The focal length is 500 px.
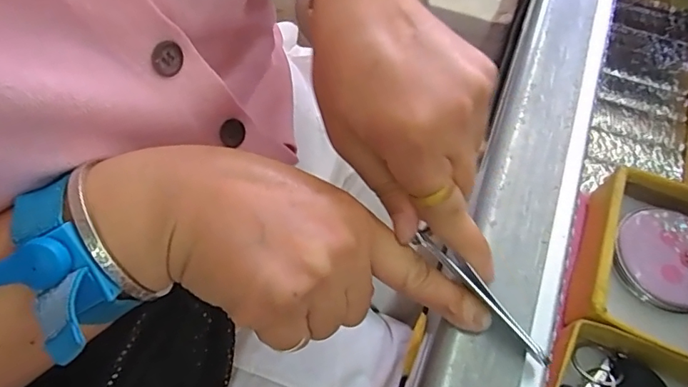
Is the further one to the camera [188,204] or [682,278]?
[682,278]

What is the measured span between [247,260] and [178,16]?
10.9 centimetres

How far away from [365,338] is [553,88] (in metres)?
0.22

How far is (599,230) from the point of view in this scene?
1.027 feet

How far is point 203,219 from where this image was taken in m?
0.17

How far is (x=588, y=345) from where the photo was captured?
29.9cm

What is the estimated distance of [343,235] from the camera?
0.19 meters

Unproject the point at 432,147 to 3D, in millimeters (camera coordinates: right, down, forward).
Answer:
(34, -18, 189)

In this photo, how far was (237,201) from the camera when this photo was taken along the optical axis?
0.595 ft

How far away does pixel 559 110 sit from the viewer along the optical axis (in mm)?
279

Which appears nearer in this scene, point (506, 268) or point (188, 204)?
point (188, 204)

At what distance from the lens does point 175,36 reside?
213mm

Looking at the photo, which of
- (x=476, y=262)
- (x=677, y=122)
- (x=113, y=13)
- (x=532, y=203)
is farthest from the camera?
(x=677, y=122)

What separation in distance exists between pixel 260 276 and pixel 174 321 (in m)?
0.15

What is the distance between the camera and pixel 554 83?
28.8 cm

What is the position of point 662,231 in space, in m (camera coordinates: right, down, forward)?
(0.211, 0.025, 0.325)

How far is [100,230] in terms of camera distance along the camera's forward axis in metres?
0.17

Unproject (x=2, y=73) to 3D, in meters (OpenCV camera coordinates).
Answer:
(-0.106, -0.037, 0.157)

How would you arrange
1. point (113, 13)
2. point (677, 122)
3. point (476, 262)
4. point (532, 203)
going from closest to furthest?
point (113, 13), point (476, 262), point (532, 203), point (677, 122)

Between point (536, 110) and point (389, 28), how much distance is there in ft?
0.39

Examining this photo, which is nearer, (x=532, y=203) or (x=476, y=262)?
(x=476, y=262)

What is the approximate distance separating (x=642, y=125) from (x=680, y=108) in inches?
1.68

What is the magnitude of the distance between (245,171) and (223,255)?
0.116ft
